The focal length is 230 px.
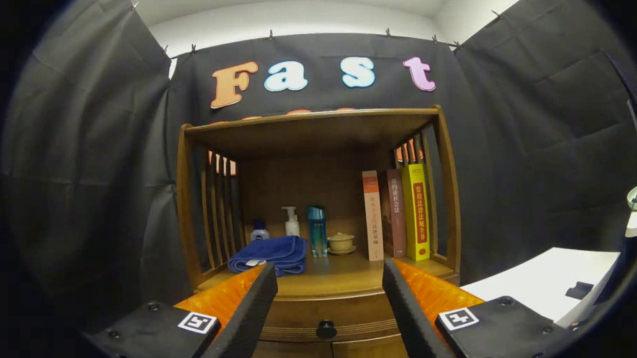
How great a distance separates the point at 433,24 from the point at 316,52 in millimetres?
1661

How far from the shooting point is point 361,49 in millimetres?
1377

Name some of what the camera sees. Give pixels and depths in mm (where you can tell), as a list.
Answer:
- folded blue towel (268,253): 561 mm
- wooden cabinet (321,340): 346 mm
- little lidded bowl (340,242): 693 mm
- white table (553,281)
- countertop (334,281): 476 mm
- pump bottle (290,220): 761 mm

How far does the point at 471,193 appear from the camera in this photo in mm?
1138

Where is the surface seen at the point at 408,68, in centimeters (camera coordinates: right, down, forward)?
(62.3, -89.1, 133.7)

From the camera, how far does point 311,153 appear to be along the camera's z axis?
0.793 m

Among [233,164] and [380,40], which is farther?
[380,40]

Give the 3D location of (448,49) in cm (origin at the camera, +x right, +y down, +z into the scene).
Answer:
(113.3, -131.4, 144.5)

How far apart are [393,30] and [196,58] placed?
173.2cm

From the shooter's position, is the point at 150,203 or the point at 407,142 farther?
the point at 150,203

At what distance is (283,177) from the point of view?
820mm

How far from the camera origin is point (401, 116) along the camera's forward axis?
0.485 m

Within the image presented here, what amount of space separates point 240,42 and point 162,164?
1.192m

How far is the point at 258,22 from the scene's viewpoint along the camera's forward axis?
5.039 ft

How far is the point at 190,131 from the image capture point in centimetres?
47.0

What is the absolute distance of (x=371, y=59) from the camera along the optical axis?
53.01 inches

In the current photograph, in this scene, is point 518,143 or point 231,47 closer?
point 518,143

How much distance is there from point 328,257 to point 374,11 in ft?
8.349
